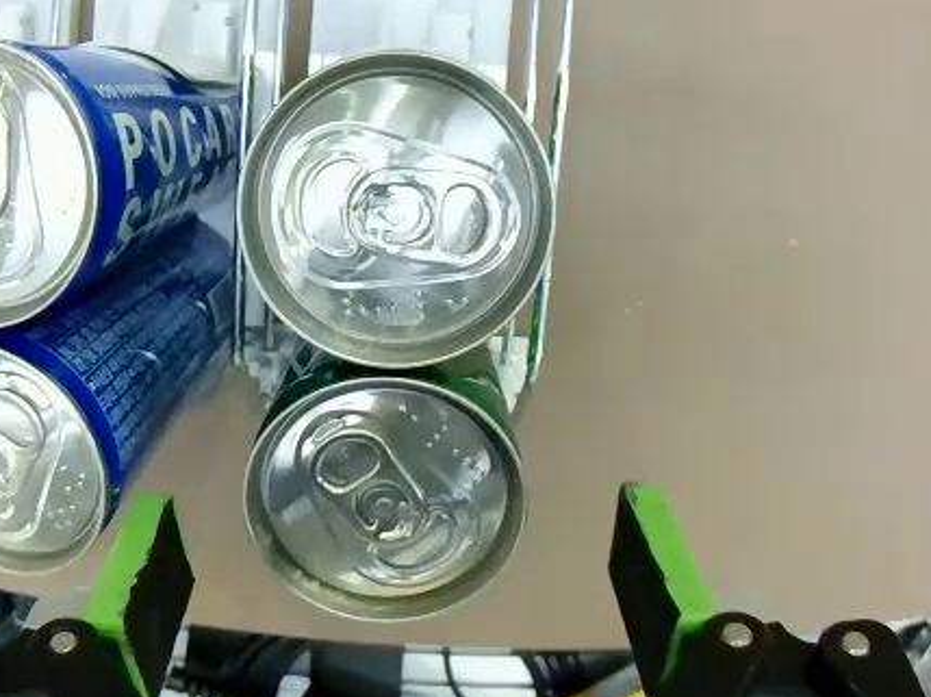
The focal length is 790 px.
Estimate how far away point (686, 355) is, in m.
0.281
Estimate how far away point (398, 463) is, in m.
0.133
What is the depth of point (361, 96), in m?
0.122
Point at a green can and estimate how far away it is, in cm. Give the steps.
Location: (385, 498)
Edge pixels: (245, 487), (523, 484)
Size in the image = √((523 - 245)² + (487 - 484)²) = 278 px
True size ≈ 5.0 cm
Distance from the camera = focal length · true size / size in the image = 790 · 5.0 / 278 = 14.2 cm
